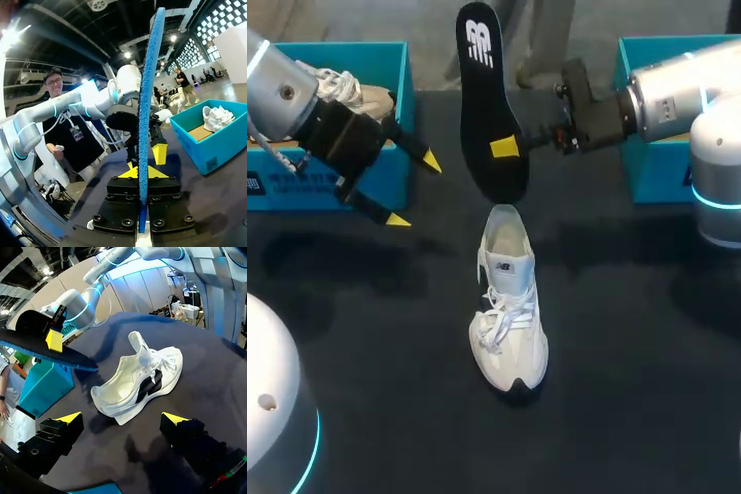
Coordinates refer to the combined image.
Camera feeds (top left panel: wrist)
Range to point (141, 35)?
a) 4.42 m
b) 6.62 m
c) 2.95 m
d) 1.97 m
a
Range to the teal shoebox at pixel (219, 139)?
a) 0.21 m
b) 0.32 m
a
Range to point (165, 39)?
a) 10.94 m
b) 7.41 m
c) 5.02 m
c
